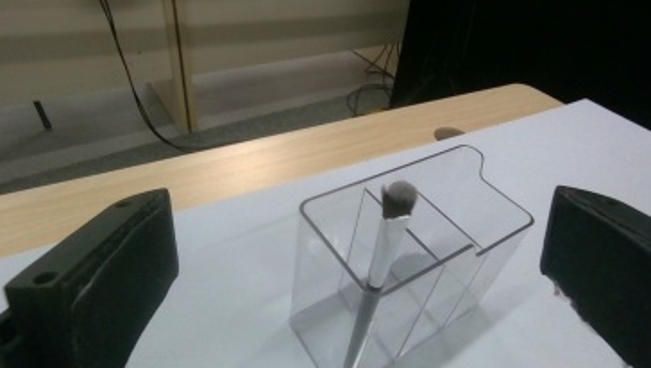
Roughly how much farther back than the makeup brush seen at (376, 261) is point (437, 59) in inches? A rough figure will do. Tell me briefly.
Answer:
Around 51 in deeper.
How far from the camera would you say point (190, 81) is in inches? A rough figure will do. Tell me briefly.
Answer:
It's 55 in away.
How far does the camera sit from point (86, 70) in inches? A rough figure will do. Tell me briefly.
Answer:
46 in, roughly.
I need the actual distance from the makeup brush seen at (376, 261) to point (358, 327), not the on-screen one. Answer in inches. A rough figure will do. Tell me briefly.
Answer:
My estimate is 2 in.
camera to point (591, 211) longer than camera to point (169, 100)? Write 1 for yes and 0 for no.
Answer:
0
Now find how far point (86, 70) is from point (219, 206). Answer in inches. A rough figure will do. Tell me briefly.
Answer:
They're about 44 in apart.
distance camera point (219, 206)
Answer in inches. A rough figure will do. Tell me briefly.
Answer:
Point (219, 206) sits about 13 in away.
